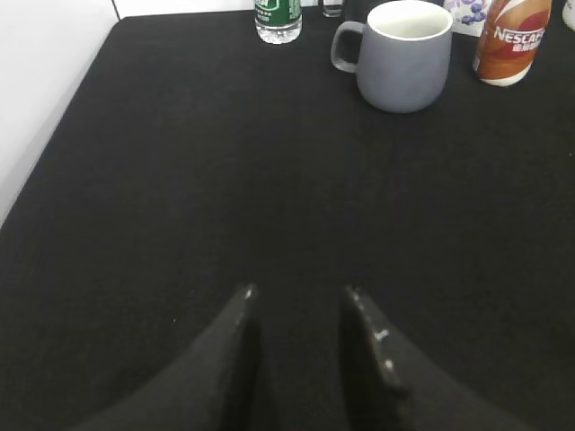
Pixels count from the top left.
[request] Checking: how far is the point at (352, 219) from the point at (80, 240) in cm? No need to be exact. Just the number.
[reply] 23
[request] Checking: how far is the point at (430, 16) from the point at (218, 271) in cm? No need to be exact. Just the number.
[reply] 33
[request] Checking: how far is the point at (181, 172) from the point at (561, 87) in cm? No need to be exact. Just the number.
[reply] 41
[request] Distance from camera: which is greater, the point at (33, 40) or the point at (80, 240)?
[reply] point at (33, 40)
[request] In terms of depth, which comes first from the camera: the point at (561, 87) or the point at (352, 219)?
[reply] point at (352, 219)
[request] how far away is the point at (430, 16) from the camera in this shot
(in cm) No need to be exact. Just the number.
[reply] 45
